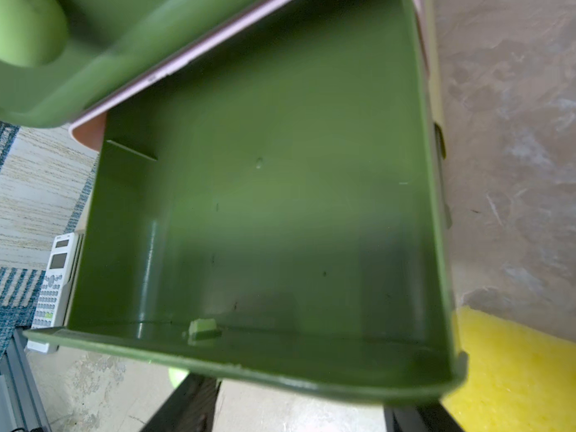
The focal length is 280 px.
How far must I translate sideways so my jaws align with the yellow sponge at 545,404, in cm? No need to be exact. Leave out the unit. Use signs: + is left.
-11
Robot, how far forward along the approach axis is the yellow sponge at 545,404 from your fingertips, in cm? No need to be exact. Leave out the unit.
2
